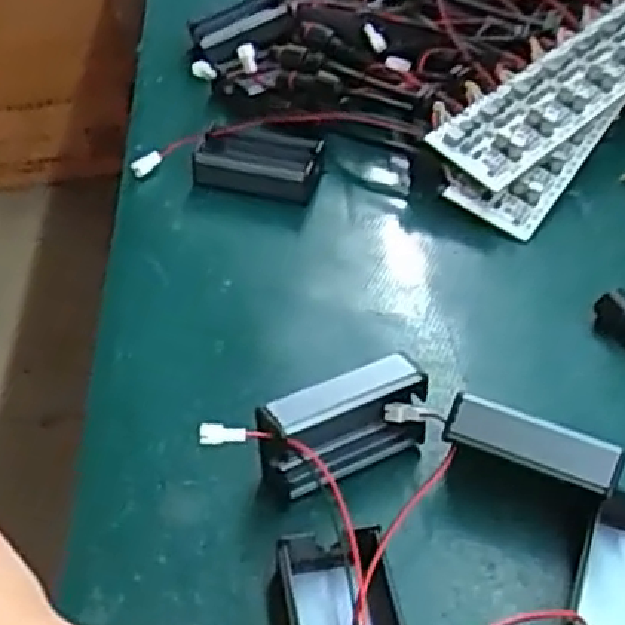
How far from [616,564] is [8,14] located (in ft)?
4.166

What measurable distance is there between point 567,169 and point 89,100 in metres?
1.227

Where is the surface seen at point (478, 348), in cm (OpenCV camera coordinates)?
(6.2, 1.3, 34.5)

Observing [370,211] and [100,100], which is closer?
[370,211]

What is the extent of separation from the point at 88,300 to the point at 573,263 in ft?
4.202

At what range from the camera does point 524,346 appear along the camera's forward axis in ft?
1.122

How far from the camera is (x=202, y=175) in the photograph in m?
0.406

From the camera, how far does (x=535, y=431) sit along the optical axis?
27.2 cm

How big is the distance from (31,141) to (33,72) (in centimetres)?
12.4

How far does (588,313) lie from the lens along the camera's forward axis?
0.354m

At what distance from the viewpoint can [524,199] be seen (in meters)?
0.398

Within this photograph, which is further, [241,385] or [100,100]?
[100,100]

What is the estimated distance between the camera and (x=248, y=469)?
0.964 ft

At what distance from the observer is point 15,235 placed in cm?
158.9

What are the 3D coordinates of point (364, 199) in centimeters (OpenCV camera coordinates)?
(2.4, -5.2, 42.9)

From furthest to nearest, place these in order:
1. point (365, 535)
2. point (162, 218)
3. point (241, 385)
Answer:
point (162, 218), point (241, 385), point (365, 535)

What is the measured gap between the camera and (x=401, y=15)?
1.525 ft

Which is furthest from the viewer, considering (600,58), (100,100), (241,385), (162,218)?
(100,100)

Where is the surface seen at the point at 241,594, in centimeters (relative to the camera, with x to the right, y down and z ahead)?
(-2.0, 8.0, 26.5)

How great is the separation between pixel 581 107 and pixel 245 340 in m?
0.199

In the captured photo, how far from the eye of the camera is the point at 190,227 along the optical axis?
0.393 m

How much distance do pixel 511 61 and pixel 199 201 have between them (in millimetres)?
161
